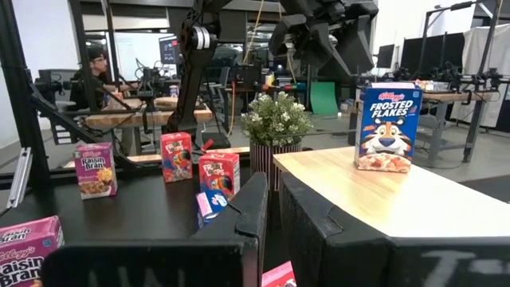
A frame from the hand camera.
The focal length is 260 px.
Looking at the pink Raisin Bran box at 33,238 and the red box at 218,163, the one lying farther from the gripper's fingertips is the red box.
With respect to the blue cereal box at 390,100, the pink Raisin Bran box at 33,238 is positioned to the left in the frame.
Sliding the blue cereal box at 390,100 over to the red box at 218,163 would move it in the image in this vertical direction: down.
